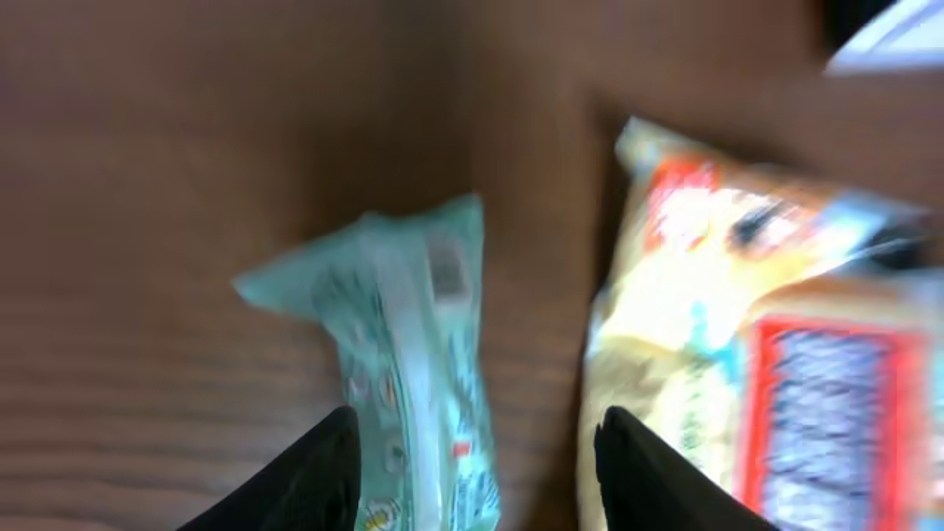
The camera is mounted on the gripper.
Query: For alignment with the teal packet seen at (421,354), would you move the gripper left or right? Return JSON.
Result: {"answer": "left"}
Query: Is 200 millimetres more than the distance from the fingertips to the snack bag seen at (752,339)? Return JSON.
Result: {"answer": true}
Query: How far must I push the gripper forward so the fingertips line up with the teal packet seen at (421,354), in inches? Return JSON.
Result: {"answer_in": 1.8}
